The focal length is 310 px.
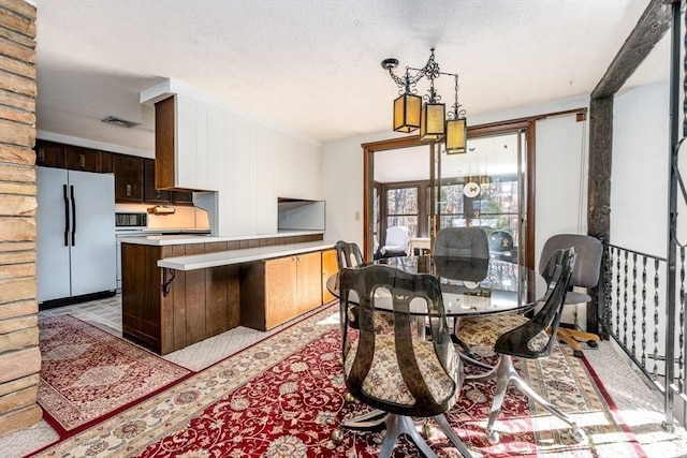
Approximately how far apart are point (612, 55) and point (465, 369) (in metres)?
2.63

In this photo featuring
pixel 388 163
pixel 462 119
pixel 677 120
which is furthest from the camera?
pixel 388 163

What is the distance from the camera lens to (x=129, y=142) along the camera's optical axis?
4.81m

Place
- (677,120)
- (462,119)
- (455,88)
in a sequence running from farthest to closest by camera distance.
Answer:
(455,88)
(462,119)
(677,120)

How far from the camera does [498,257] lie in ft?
12.6

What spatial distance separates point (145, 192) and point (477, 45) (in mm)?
5230

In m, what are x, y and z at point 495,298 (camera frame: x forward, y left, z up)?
(1.64, -0.79, -0.36)

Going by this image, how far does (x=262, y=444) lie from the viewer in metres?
1.58

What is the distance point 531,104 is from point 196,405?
13.4 feet

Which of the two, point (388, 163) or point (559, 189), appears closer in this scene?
point (559, 189)

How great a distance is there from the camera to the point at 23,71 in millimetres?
1748

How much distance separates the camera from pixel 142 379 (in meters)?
2.23

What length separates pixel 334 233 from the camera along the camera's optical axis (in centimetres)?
484

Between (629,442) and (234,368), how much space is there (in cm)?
237

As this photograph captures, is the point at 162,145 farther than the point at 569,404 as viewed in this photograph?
Yes

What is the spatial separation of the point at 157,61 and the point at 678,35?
329cm

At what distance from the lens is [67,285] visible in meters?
4.04

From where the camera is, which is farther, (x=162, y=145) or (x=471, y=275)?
(x=162, y=145)

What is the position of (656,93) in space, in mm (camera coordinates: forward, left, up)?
(2908, -2889, 1249)

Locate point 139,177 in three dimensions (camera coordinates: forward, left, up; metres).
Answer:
(5.18, 3.37, 0.85)

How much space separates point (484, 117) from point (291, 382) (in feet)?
11.5

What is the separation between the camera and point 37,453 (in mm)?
1538

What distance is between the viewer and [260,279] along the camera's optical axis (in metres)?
3.16
